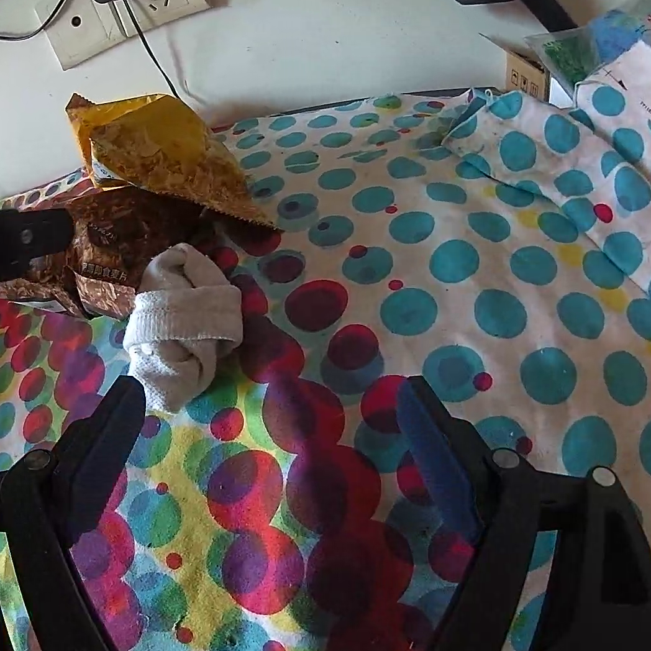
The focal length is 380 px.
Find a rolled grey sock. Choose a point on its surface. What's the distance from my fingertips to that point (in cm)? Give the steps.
Where the fingertips would meet: pixel (273, 384), depth: about 12.9 cm
Rolled grey sock: pixel (184, 316), depth: about 14.4 cm
Ahead = object depth - fingertip depth = 14.4 - 12.9 = 1.5 cm
Right of the fingertips: about -3.4 cm
Down from the fingertips: about -2.2 cm
Total distance = sqrt(ahead^2 + right^2 + down^2) = sqrt(1.5^2 + (-3.4)^2 + (-2.2)^2) = 4.3 cm
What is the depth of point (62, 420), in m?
0.16
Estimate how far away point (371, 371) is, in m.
0.14
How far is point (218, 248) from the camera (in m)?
0.20
